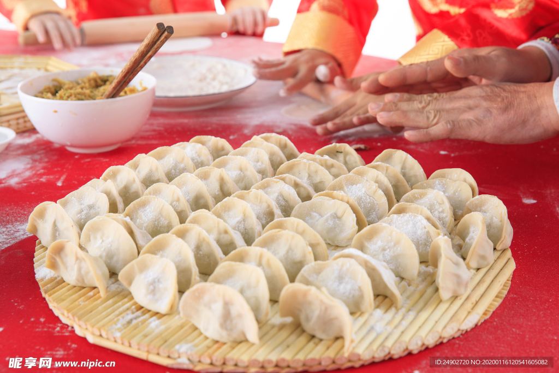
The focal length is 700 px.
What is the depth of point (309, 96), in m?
1.211
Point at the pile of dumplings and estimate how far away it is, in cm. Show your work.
Pixel: (269, 231)
Edges: (30, 231), (510, 231)
Span in the image = 510 - 30 = 480 px
True span ≈ 47.5 cm
Distance from the camera = focal length × true span / span in the image = 700 × 47.5 / 480 = 69.3 cm
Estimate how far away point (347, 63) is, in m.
1.232
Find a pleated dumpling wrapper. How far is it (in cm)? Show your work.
Pixel: (219, 313)
Edges: (184, 294), (257, 333)
Span in the image = √((257 - 184)² + (333 - 294)²) = 83 px
True span ≈ 7.3 cm
Distance from the camera = focal length × true span / span in the image = 700 × 7.3 / 83 = 61.6 cm
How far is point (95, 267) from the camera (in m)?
0.657
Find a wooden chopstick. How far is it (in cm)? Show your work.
Pixel: (135, 60)
Edges: (106, 98), (162, 23)
Span in the image = √((162 - 106)² + (98 - 23)²) = 94 px
True span ≈ 10.9 cm
Distance from the camera = focal length × true span / span in the image = 700 × 10.9 / 94 = 81.2 cm
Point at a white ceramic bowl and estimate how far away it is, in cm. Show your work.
Pixel: (89, 113)
Edges: (24, 109), (148, 113)
Span in the image = √((148 - 24)² + (113 - 109)²) = 124 px
True span ≈ 15.8 cm
Distance from the camera = focal length × true span / span in the image = 700 × 15.8 / 124 = 89.2 cm
